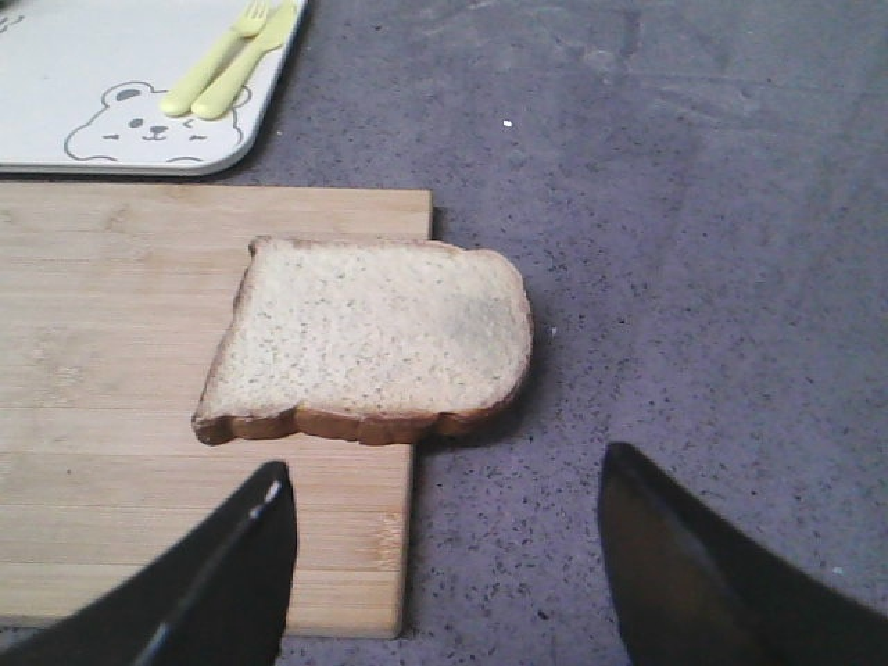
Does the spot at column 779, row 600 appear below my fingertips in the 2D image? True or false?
True.
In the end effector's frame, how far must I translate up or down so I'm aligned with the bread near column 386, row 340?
0.04 metres down.
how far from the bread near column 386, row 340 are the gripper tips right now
0.19 metres.
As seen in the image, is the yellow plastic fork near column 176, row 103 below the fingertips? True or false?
False.
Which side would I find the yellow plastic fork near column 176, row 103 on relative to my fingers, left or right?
Left.
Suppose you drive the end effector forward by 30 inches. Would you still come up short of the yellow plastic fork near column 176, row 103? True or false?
False.
